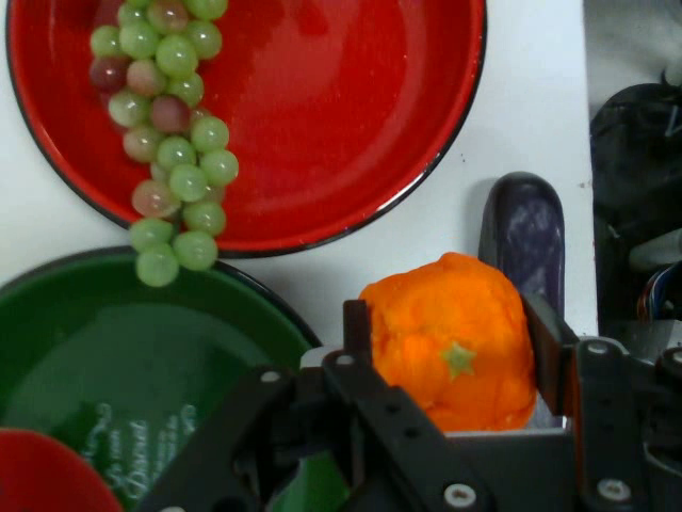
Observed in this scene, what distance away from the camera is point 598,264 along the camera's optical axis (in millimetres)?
724

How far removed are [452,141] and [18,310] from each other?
0.750 feet

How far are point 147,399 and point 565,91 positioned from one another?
0.899 feet

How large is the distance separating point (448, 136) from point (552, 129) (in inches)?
2.76

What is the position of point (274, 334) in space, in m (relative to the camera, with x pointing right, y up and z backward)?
(-0.033, -0.039, -0.316)

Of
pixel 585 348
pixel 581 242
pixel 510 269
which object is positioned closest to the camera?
pixel 585 348

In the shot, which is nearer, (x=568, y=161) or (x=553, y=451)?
(x=553, y=451)

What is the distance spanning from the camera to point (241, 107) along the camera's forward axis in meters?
0.347

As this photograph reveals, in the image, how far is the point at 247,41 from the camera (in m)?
0.351

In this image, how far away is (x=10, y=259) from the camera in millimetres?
342

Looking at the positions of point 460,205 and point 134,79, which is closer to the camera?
point 134,79

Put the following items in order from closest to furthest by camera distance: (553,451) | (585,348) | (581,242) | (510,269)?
1. (553,451)
2. (585,348)
3. (510,269)
4. (581,242)

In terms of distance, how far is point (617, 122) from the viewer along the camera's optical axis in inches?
29.37

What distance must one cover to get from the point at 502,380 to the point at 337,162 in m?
0.191

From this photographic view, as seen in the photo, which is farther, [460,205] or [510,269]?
[460,205]

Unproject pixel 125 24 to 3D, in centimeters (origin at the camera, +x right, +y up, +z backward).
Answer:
(-10.3, 11.0, -30.9)

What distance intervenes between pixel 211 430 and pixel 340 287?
0.724 feet

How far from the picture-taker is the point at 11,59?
32.1 centimetres

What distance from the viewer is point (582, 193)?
0.341m

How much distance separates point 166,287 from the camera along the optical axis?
327mm

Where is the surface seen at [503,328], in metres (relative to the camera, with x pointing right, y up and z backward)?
(0.045, -0.020, -0.181)

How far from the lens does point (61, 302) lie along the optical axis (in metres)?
0.325
